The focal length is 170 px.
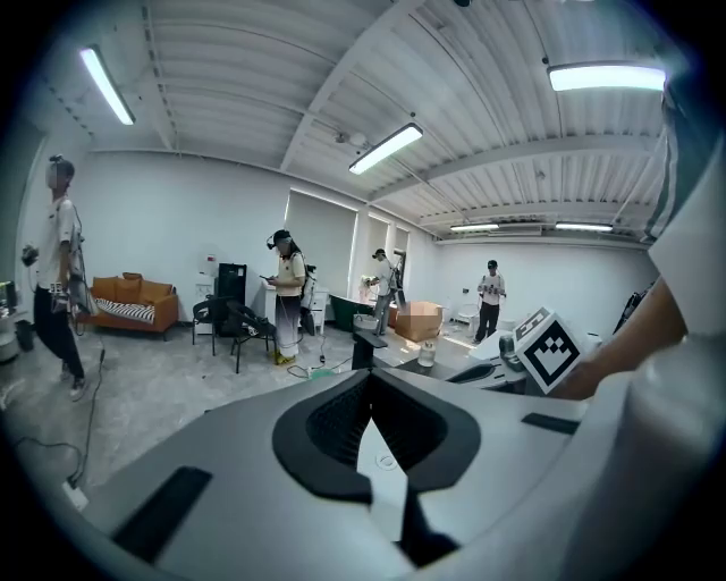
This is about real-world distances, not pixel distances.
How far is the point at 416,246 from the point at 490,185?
2594mm

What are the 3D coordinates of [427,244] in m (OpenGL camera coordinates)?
(1.869, 1.294, -4.893)

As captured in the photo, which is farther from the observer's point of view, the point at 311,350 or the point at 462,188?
the point at 462,188

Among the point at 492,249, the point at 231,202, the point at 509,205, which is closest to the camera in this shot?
the point at 231,202

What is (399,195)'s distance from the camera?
3.303 meters

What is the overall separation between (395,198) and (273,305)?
3188 mm

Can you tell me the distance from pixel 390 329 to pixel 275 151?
12.489 feet

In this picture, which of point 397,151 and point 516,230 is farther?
point 516,230

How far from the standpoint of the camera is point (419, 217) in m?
4.334

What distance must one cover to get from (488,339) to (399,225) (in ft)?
11.687

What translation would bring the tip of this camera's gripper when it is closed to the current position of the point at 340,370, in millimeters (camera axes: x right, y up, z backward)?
(-277, -882, -1698)

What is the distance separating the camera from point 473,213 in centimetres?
322.2

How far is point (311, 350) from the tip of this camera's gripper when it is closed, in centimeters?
231.9

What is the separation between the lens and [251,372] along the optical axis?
4.705 feet

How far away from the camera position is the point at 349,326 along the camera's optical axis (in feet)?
9.897

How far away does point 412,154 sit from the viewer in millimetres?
2007

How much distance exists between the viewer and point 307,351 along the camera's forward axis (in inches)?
83.53

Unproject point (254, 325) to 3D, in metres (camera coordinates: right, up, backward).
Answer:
(-1.051, -0.359, -1.454)

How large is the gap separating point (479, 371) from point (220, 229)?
3155 mm

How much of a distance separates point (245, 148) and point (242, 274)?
194.1cm

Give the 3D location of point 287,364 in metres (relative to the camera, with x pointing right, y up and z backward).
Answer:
(-0.864, -0.867, -1.731)

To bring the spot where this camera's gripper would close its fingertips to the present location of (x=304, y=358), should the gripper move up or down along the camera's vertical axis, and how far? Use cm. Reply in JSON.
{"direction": "down", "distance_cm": 80.8}

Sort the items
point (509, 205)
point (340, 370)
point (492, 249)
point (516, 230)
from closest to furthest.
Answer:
1. point (340, 370)
2. point (509, 205)
3. point (516, 230)
4. point (492, 249)

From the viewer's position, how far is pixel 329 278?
134.97 inches

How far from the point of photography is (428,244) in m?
4.922

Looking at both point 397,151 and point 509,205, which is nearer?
point 397,151

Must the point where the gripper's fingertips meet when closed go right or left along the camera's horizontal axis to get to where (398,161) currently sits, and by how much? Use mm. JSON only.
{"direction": "right", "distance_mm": 434}
